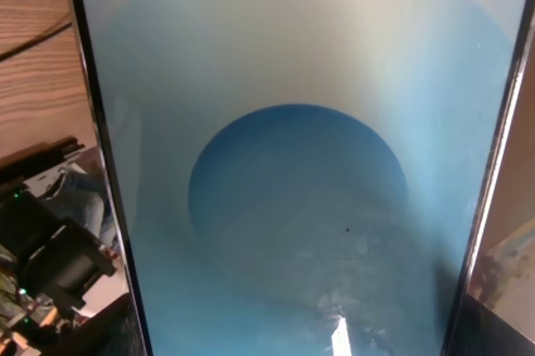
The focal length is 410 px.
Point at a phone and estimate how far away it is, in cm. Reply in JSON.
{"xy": [304, 66], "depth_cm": 6.6}
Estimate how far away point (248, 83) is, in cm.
6.6
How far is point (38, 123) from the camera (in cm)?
45.8
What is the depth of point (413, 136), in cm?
7.1
